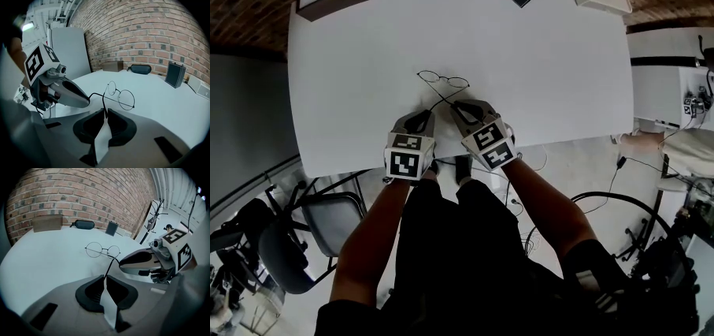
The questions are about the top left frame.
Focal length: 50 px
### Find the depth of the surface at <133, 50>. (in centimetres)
Roughly 36.5 cm.

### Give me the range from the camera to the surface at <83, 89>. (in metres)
0.267 m or so.

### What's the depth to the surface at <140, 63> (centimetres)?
That's 37.8 cm.

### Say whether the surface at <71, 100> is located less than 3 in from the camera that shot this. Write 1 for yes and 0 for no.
0

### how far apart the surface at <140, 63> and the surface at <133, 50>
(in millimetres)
Somewhere around 139 mm.

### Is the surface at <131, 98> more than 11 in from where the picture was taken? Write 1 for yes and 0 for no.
0

